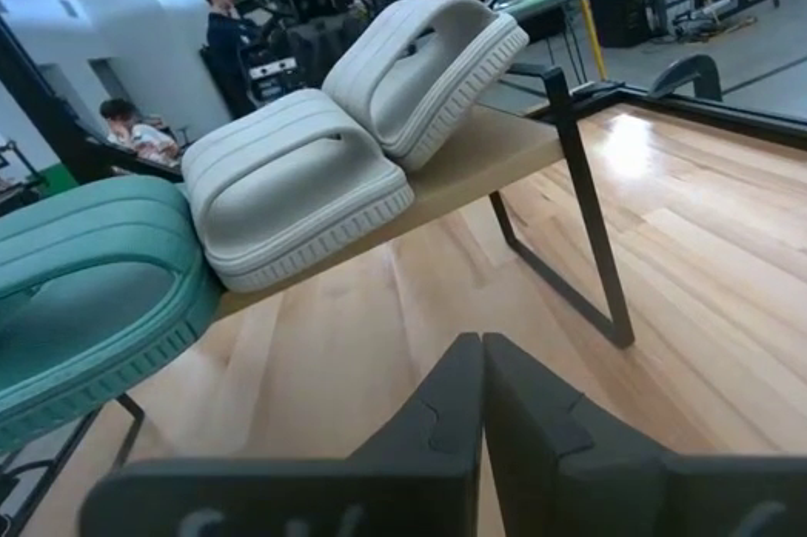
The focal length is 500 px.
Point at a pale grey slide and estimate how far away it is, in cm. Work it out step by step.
Location: (298, 185)
Endpoints: (197, 234), (372, 137)
Apparent span = √((372 - 197)² + (234 - 137)²) = 200 px
Actual span ≈ 9.2 cm
Depth = focal length · actual span / apparent span = 500 · 9.2 / 200 = 23.0 cm
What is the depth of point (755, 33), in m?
3.423
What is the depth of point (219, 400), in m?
0.450
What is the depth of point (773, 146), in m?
0.464
